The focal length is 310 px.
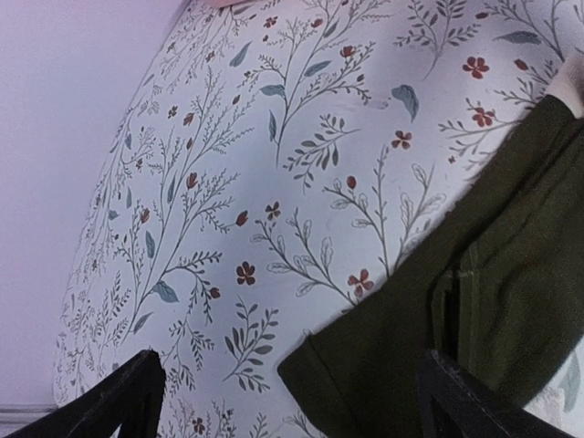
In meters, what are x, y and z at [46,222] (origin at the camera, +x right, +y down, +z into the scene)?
(-0.341, 0.011, 0.347)

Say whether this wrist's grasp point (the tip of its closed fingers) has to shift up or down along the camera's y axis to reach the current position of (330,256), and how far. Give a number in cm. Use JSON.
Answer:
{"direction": "up", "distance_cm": 2.8}

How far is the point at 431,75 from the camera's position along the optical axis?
0.165m

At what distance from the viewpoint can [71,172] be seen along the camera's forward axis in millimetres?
362

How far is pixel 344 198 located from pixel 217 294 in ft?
0.365

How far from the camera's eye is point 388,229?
160 mm

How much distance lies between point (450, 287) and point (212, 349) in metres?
0.162

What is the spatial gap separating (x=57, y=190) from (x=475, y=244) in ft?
1.540

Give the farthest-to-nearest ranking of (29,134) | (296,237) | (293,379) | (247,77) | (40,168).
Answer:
(40,168), (29,134), (247,77), (296,237), (293,379)

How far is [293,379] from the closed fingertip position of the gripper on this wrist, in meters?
0.081

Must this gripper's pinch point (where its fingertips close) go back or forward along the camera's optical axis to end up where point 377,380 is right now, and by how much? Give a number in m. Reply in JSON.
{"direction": "forward", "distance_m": 0.044}

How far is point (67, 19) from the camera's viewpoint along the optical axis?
283 millimetres

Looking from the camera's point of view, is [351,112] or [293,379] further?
[351,112]

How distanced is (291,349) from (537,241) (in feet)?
0.467

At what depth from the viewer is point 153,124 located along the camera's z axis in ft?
1.089

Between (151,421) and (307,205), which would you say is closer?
(151,421)

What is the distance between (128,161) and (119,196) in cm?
4.5

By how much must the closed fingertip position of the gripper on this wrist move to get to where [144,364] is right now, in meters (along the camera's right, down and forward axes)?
(-0.046, -0.005, -0.011)

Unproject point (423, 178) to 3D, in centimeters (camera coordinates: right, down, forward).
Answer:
(7.2, -1.9, 15.5)

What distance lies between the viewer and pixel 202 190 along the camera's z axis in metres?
0.249

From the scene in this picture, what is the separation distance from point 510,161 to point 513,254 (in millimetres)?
47

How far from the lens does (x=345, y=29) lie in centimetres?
21.1

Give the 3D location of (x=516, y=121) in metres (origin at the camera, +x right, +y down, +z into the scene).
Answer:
(0.122, -0.050, 0.132)

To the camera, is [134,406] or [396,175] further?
[396,175]

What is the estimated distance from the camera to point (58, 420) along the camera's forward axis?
48 millimetres

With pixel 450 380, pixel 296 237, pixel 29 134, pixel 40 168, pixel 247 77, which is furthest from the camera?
pixel 40 168

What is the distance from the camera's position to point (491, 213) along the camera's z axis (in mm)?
124
